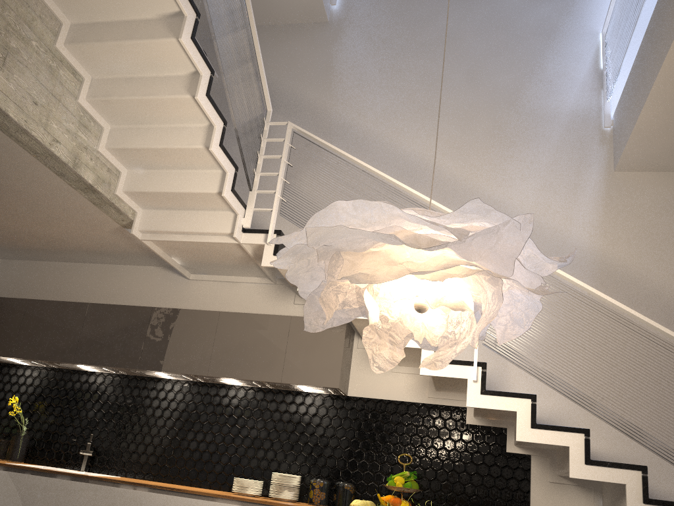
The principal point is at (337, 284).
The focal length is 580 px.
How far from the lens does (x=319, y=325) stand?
2.40 meters

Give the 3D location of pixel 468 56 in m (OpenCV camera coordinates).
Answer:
(1.24, -2.14, 5.46)

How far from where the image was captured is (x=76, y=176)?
3797 millimetres

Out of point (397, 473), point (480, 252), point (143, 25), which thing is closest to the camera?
point (480, 252)

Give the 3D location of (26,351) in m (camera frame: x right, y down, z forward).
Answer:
(-2.62, 0.56, 4.93)

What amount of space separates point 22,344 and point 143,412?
3.92 feet

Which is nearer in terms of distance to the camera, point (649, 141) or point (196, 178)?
point (196, 178)

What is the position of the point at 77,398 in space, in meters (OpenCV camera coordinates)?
(-2.26, 0.98, 5.06)

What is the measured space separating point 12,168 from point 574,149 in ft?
14.1

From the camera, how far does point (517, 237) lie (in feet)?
5.59

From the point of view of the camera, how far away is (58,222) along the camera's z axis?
4.62m

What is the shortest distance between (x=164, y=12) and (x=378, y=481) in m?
3.44

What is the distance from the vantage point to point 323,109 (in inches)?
220

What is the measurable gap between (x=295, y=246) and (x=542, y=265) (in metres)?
0.86

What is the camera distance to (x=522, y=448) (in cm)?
419

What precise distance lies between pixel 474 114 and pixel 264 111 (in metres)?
1.96

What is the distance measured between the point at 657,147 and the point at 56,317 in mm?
5030

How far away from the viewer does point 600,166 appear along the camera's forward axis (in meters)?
4.83

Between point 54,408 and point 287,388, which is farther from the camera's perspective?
point 54,408

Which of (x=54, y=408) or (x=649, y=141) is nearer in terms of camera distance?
(x=649, y=141)

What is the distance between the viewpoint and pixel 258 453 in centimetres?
458

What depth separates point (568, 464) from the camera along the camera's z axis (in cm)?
365

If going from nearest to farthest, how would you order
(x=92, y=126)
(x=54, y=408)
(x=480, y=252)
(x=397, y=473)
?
1. (x=480, y=252)
2. (x=92, y=126)
3. (x=397, y=473)
4. (x=54, y=408)
